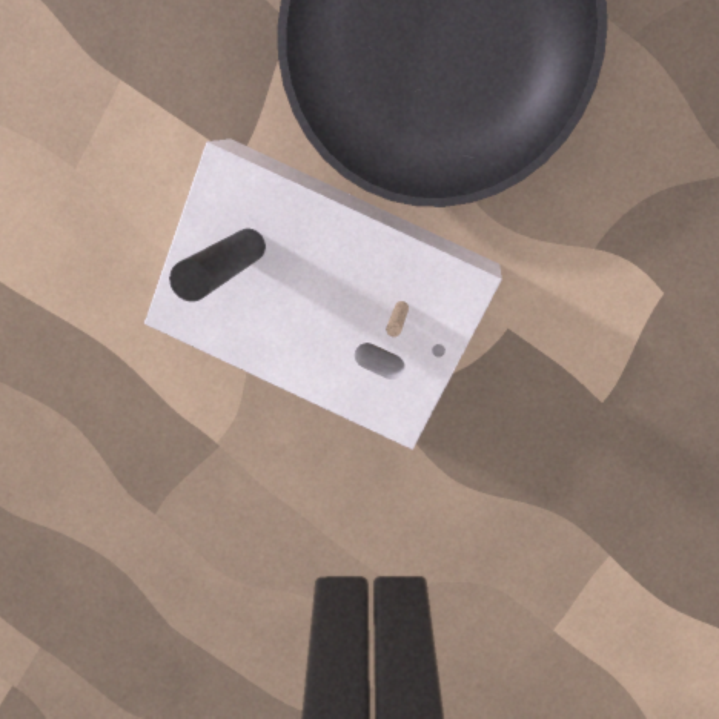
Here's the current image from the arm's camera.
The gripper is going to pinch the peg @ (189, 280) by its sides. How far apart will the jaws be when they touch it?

~1.2 centimeters

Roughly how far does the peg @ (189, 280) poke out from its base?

~5.8 centimeters

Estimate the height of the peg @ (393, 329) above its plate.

~2.7 centimeters

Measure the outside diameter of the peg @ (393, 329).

~0.5 centimeters

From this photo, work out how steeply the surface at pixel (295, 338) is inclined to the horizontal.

~0°

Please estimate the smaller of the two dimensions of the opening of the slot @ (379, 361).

~1.0 centimeters

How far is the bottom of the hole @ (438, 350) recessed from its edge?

~0.4 centimeters

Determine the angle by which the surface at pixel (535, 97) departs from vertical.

~54°

